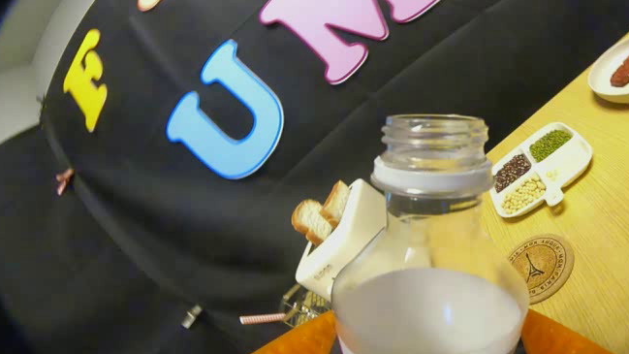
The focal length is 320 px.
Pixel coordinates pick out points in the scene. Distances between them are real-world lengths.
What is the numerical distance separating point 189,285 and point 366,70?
90.7cm

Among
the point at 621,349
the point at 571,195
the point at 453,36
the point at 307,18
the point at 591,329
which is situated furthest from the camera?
the point at 307,18

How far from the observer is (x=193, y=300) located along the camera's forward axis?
96.1 centimetres

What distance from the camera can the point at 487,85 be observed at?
57.8cm

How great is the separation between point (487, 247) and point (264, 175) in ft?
2.320

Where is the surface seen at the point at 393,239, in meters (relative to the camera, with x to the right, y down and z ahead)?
(0.023, 0.021, 0.091)

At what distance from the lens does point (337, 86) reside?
659 millimetres

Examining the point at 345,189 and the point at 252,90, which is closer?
the point at 345,189

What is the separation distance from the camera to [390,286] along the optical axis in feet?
0.273

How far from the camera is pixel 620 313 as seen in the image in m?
0.134

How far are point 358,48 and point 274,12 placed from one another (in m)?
0.226

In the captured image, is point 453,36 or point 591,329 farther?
point 453,36

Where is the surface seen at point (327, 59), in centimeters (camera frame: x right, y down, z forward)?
(1.1, -28.5, 64.4)

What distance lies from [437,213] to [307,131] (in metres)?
0.643

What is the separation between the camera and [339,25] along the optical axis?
2.009 ft

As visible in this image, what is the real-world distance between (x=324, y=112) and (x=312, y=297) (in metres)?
0.430

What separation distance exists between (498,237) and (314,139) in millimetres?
468

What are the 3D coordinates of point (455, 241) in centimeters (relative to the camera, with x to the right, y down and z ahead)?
(3.8, 2.1, 8.1)

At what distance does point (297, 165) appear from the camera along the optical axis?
2.430ft

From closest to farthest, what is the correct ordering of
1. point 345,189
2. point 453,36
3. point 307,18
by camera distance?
point 345,189
point 453,36
point 307,18

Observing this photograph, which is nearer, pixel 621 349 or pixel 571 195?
pixel 621 349

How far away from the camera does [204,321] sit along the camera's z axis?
91.8 centimetres

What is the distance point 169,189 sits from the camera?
0.845 meters
